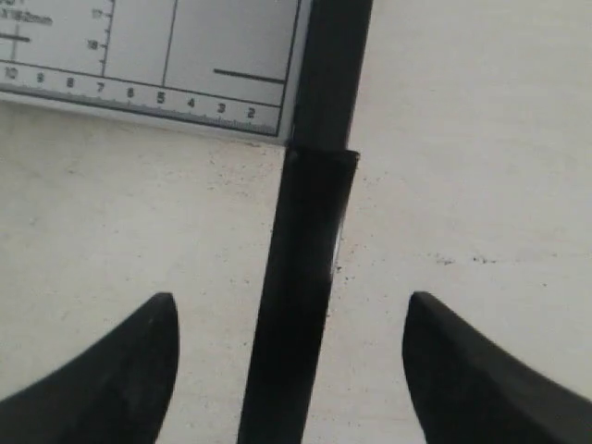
> Depth reading at the handle at (301, 306)? Answer in mm. Digits only.
101
> Which would the camera see as farther away: pixel (279, 233) or pixel (188, 246)?
pixel (188, 246)
> How far away does pixel (430, 380) sit from the point where this was shot? Answer in mm. Digits only.
101
